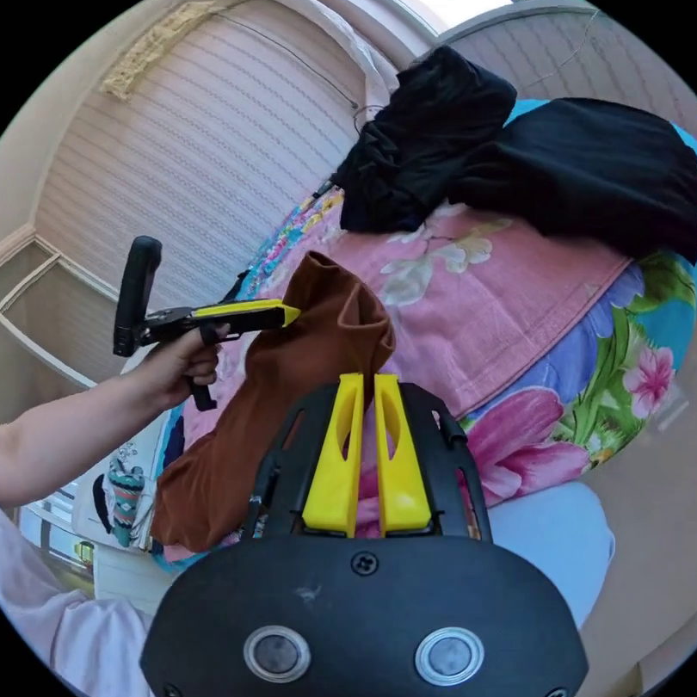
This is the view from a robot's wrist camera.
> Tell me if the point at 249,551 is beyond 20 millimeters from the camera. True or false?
true
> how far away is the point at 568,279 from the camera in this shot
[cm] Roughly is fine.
The camera is 13 centimeters from the point at 568,279.
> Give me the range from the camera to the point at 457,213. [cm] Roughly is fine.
Its depth is about 27 centimeters.
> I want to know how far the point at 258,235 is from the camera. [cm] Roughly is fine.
That's 180 centimeters.
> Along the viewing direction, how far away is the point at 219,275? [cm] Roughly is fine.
The point at 219,275 sits about 197 centimeters away.
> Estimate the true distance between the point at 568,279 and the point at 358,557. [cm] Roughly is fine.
My estimate is 22 centimeters.
